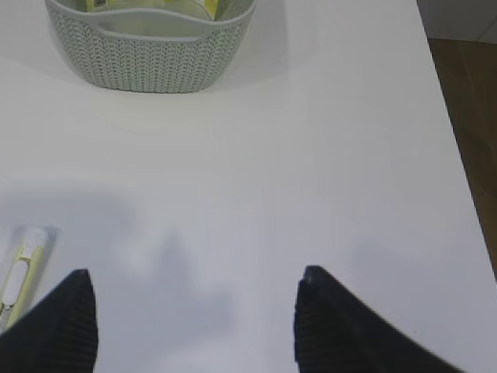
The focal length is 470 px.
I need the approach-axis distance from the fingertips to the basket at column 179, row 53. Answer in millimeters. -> 237 mm
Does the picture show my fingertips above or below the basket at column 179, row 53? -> below
